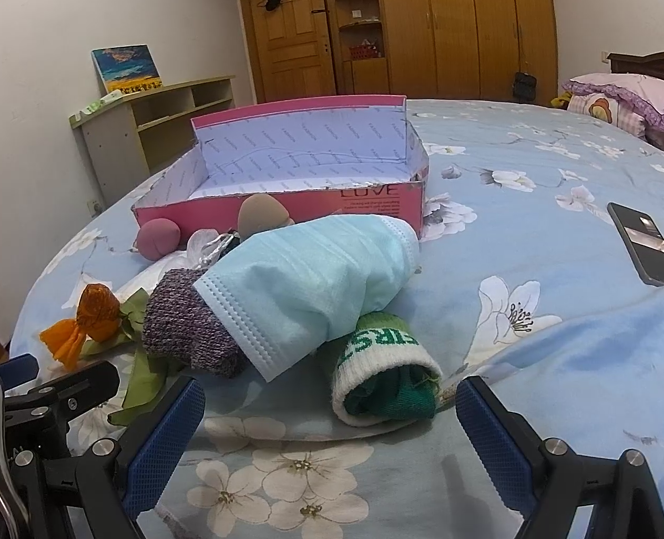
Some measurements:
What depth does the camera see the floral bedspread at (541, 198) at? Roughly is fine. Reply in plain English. 29cm, roughly.
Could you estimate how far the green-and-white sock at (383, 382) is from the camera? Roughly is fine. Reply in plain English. It's 13cm away.
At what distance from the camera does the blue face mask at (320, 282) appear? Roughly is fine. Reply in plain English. I'd say 14cm.
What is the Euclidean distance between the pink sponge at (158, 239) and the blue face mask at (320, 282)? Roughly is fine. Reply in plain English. My estimate is 19cm.
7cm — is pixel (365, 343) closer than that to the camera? No
